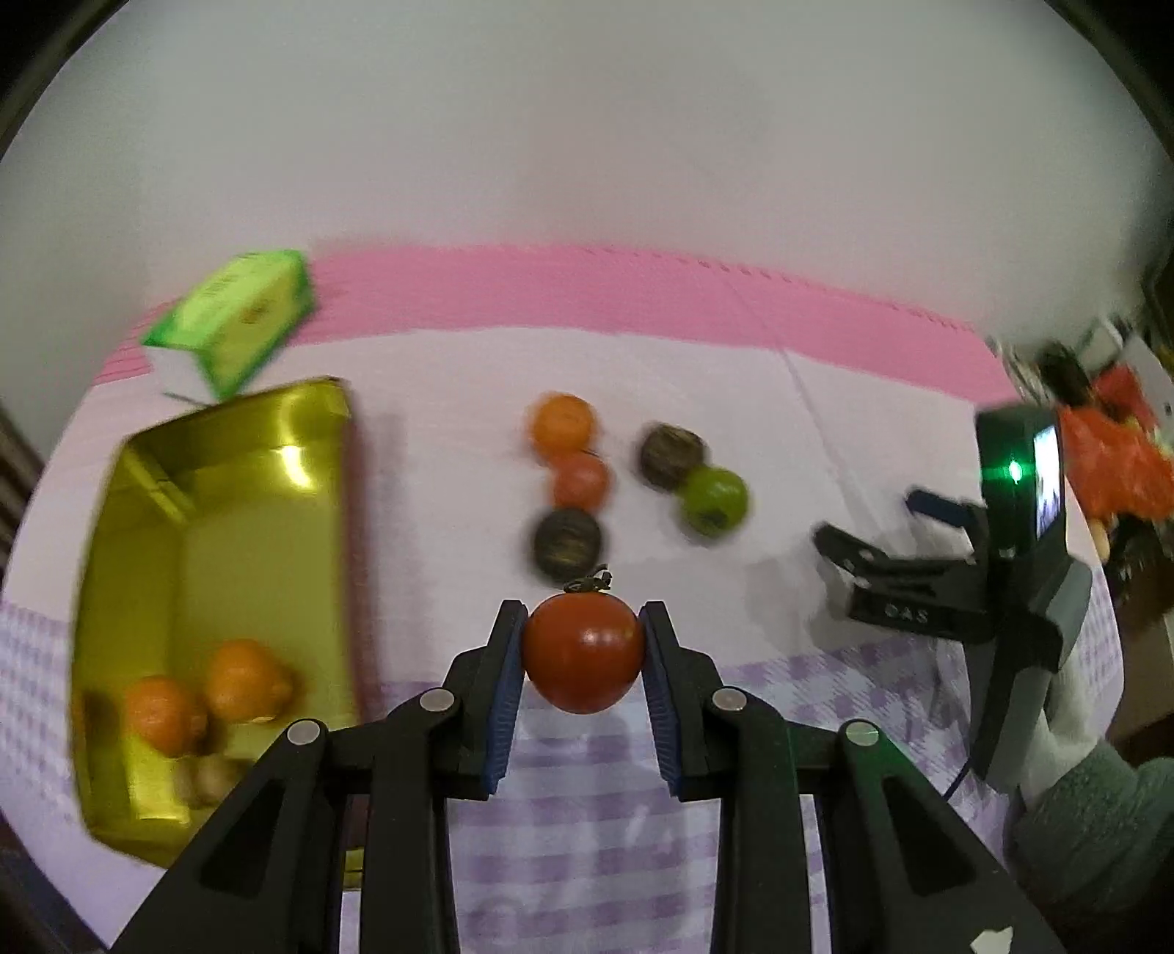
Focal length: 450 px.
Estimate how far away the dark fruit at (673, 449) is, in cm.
25.7
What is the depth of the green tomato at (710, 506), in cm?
23.8
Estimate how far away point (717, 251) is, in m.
0.421
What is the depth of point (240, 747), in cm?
14.6
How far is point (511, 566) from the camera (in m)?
0.220
